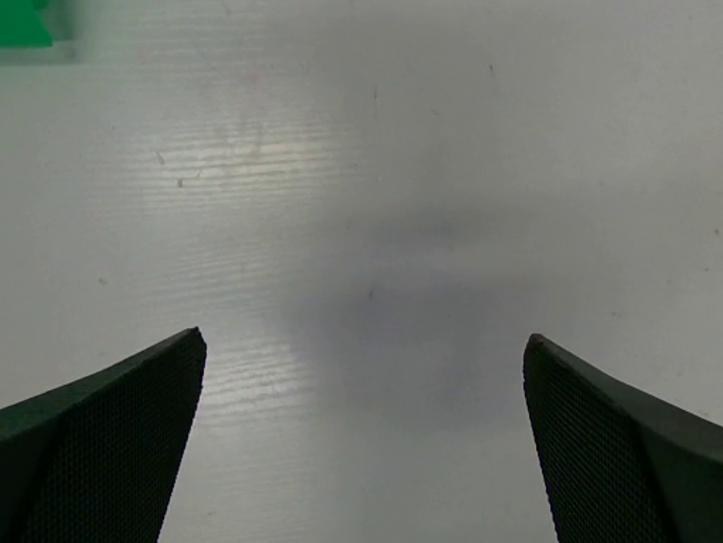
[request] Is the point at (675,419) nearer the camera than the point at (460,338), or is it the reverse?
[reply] The point at (675,419).
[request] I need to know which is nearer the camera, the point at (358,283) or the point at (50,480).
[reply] The point at (50,480).
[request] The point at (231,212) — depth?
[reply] 29.7 cm.
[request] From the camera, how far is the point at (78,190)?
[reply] 29.0 cm.
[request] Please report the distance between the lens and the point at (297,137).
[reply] 29.4 cm.
